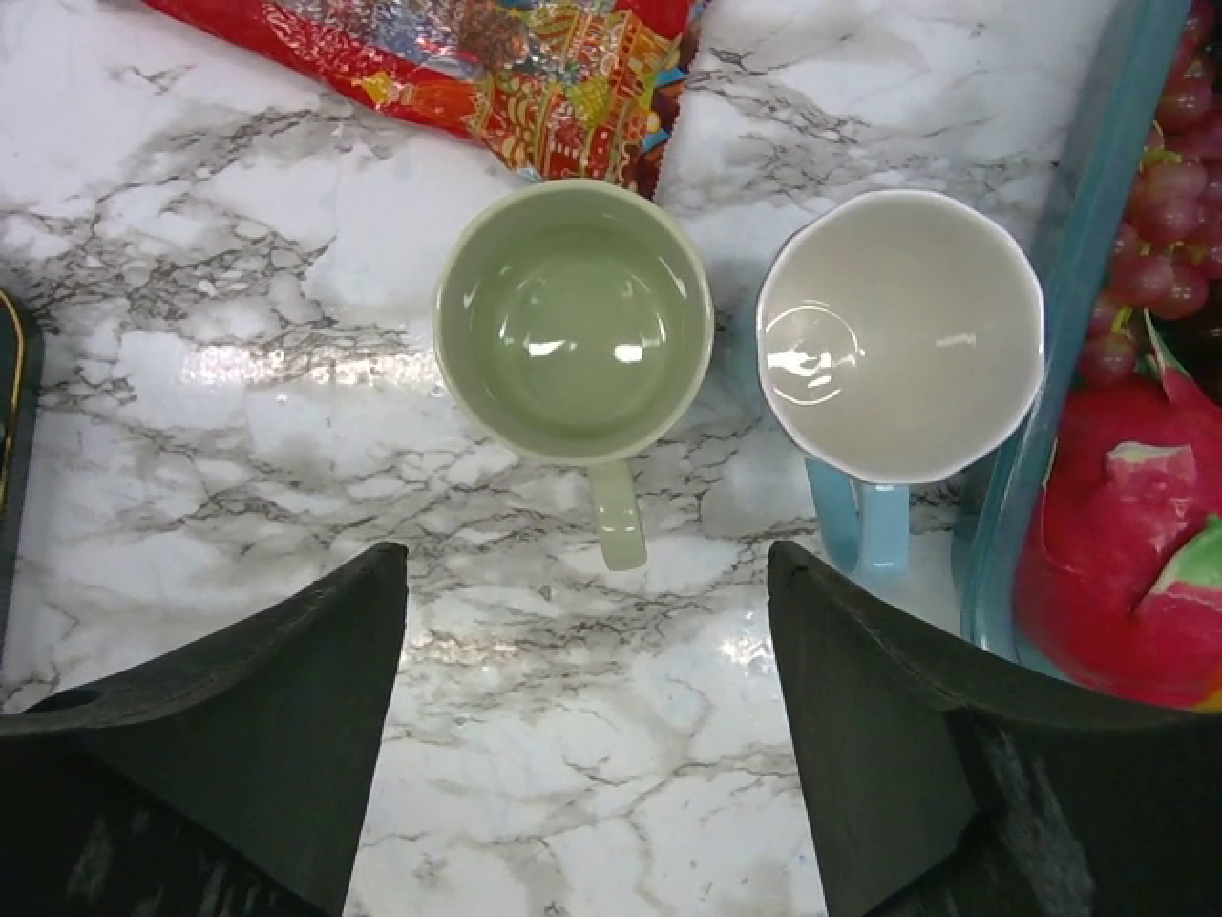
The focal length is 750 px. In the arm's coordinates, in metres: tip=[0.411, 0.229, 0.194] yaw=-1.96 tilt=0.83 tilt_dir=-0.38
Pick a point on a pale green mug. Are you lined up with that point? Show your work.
Pale green mug: at (575, 304)
Going straight down, the gripper lands at: (600, 510)
Offset right in the image ≈ -0.012 m
Offset up in the image ≈ 0.078 m
Image right, in the arm's axes = (cos(yaw), sin(yaw)) = (cos(-1.96), sin(-1.96)) = (-0.379, -0.925)
Image up, in the arm's axes = (-sin(yaw), cos(yaw)) = (0.925, -0.379)
Move = offset right · image right + offset up · image up = -0.012 · (-0.379, -0.925) + 0.078 · (0.925, -0.379) = (0.077, -0.018) m
Target = tip + move = (0.411, 0.229) + (0.077, -0.018) = (0.488, 0.211) m
Length of the move = √(0.077² + (-0.018)²) = 0.079 m
Lined up (within 0.02 m)? 0.079 ≥ 0.02, so no
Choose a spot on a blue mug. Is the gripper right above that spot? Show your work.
Blue mug: at (888, 344)
Going straight down, the gripper lands at: (600, 510)
Offset right in the image ≈ 0.102 m
Offset up in the image ≈ 0.056 m
Image right, in the arm's axes = (cos(yaw), sin(yaw)) = (cos(-1.96), sin(-1.96)) = (-0.379, -0.925)
Image up, in the arm's axes = (-sin(yaw), cos(yaw)) = (0.925, -0.379)
Move = offset right · image right + offset up · image up = 0.102 · (-0.379, -0.925) + 0.056 · (0.925, -0.379) = (0.013, -0.116) m
Target = tip + move = (0.411, 0.229) + (0.013, -0.116) = (0.424, 0.113) m
Length of the move = √(0.013² + (-0.116)²) = 0.117 m
Lined up (within 0.02 m)? 0.117 ≥ 0.02, so no
